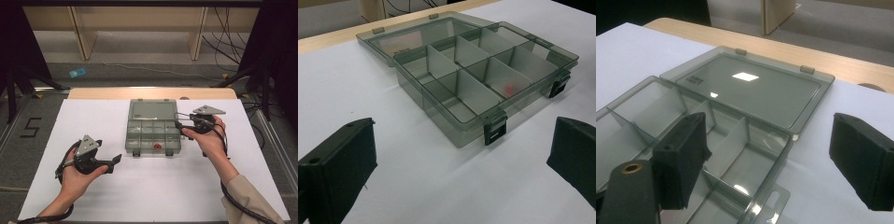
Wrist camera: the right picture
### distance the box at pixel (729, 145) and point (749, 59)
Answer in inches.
7.2 in.

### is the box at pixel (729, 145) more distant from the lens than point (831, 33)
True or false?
False.

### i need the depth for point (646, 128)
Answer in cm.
22.3 cm.

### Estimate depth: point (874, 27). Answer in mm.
1754 mm.

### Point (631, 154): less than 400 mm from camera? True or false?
True.

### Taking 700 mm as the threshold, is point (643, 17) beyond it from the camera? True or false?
True.

